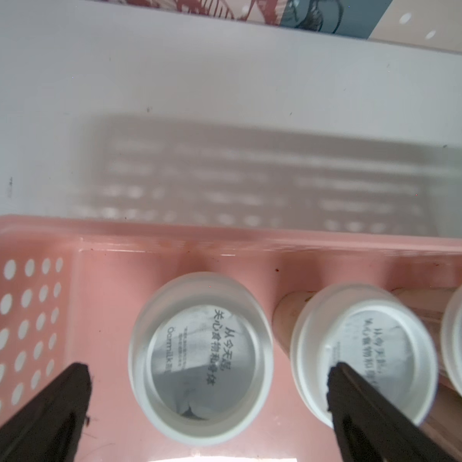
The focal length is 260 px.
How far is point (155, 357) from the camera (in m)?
0.118
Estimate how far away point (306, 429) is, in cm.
19.7
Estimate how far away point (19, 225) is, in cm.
11.2
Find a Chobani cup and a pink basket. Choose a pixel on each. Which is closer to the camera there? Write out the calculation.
Chobani cup: pixel (351, 324), depth ≈ 13.1 cm
Pink basket: pixel (89, 272), depth ≈ 18.8 cm
Compare the depths: 13.1 < 18.8
Closer to the camera: Chobani cup
